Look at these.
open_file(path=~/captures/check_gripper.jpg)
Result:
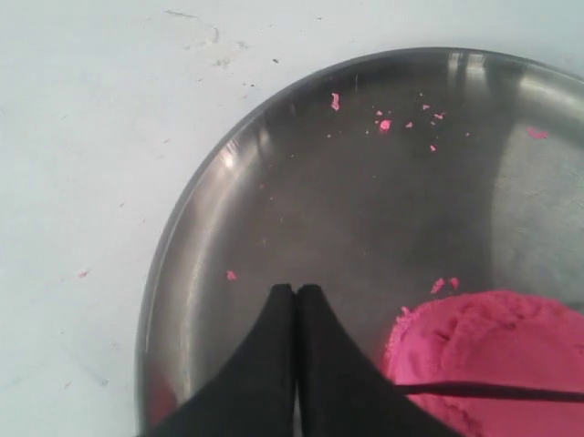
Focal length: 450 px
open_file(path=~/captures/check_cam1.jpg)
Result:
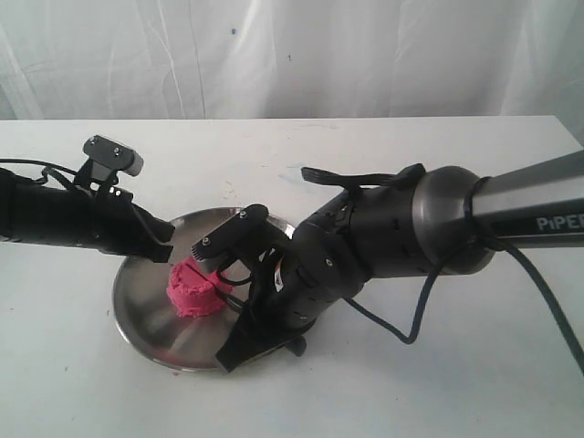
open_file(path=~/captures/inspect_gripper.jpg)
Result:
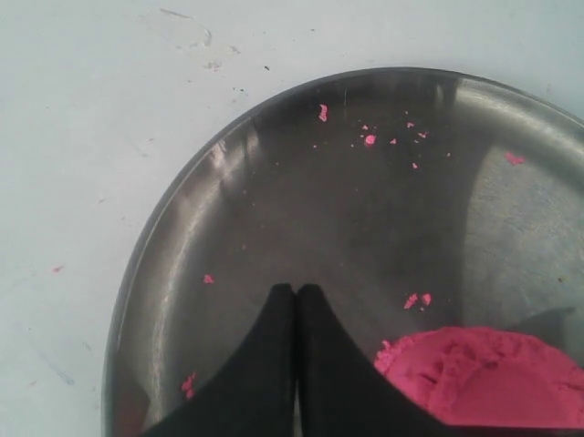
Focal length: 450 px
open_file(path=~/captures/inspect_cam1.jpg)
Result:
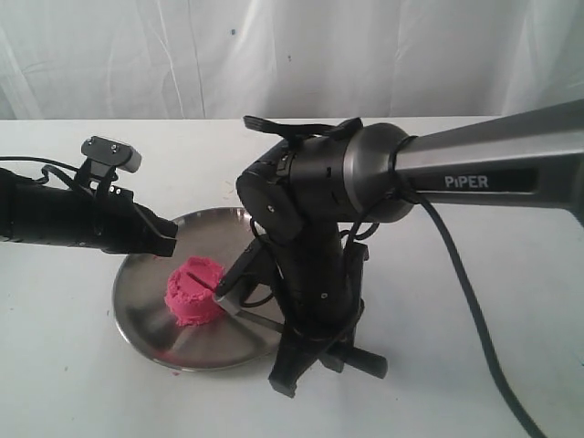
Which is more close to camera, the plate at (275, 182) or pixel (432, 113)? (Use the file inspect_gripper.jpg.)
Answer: plate at (275, 182)
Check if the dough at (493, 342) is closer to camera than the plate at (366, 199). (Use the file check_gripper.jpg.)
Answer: Yes
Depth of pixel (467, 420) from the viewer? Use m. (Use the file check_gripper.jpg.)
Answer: 0.127
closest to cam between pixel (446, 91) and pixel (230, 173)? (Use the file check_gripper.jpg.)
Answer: pixel (230, 173)
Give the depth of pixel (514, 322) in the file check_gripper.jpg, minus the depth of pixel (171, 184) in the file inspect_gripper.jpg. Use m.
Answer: -0.047
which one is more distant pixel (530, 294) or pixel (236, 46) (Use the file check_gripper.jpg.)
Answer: pixel (236, 46)
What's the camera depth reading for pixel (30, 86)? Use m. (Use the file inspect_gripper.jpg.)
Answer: 0.208
